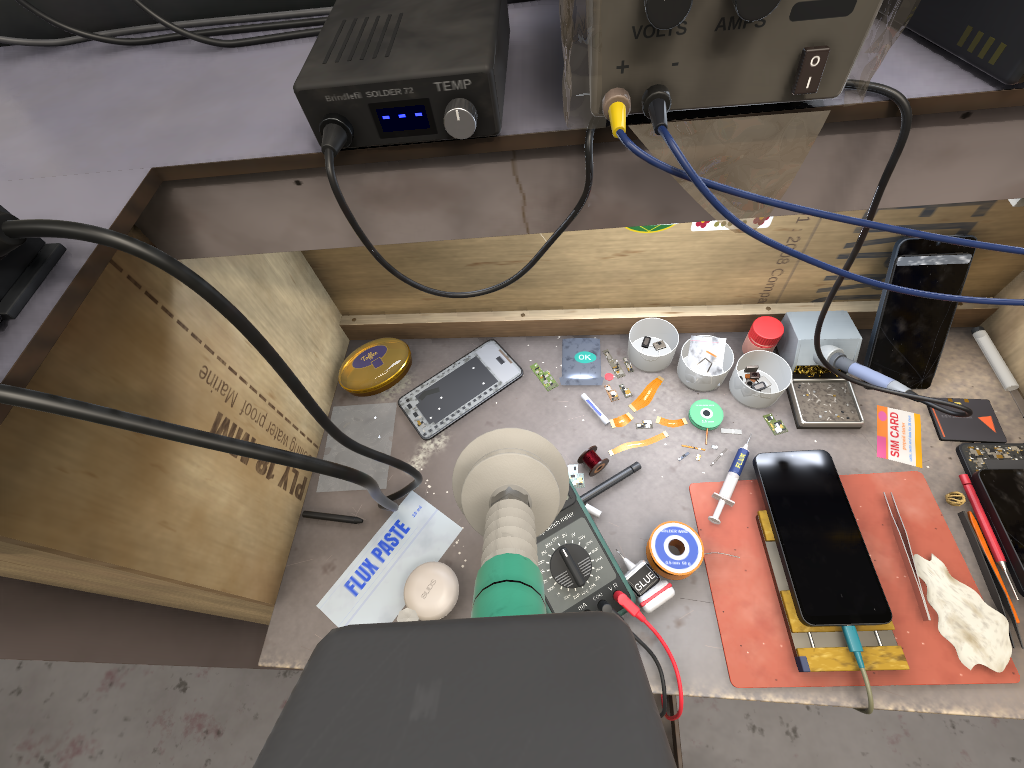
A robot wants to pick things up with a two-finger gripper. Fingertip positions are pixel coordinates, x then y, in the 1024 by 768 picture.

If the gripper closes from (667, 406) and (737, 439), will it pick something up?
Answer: Yes

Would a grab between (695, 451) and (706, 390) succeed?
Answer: No

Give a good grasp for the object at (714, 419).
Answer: [[680, 403], [731, 426]]

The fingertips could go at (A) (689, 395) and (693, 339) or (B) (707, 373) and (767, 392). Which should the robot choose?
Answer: A

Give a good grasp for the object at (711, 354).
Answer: [[675, 360], [731, 378]]

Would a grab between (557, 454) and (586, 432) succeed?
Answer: No

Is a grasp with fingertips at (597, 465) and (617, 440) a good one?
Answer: No

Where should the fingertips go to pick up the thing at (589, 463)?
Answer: [[576, 476], [608, 452]]

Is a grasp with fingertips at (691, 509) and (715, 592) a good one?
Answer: No

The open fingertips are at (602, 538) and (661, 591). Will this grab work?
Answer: No

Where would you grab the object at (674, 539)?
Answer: [[642, 528], [704, 578]]

